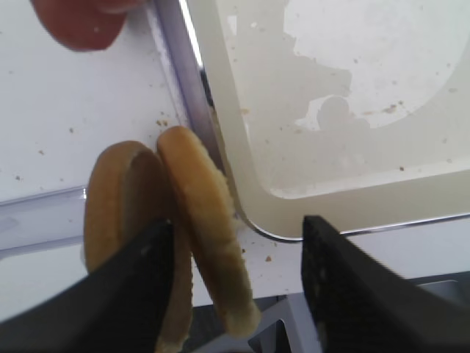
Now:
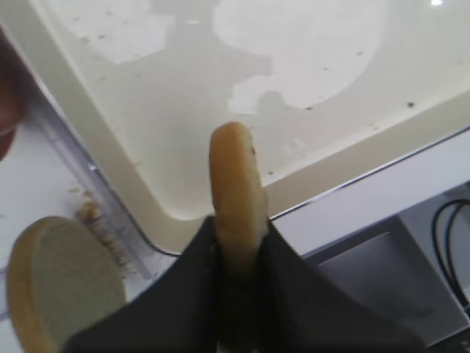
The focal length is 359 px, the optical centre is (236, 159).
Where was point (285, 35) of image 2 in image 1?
out of view
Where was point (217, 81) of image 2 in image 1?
[385, 27]
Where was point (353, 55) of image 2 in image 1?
out of view
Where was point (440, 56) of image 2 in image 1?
out of view
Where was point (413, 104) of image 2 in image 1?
out of view
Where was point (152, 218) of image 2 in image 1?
[245, 180]
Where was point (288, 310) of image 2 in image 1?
on the gripper
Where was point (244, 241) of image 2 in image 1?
moved
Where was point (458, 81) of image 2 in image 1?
out of view
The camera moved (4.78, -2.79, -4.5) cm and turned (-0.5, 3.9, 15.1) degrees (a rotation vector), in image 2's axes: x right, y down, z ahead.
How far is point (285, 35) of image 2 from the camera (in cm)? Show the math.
In image 1: out of view, so can't triangulate
Depth by eye ~ 19.9 cm
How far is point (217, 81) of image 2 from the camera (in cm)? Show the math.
In image 1: (385, 27)
Lens distortion: small
Corrected for the turn = (385, 27) rotated by (0.5, -3.9, -15.1) degrees = (319, -4)
Parallax in x = 319 - 217 = 102 px
Pixels from centre = 319 - 236 = 83 px
Depth = (focal length * move right - pixels from centre * move ahead) / parallax = (359 * 4.78 - 83 * (-4.5)) / 102 = (1716.02 - (-373.5)) / 102 = 2089.52 / 102 = 20.5 cm
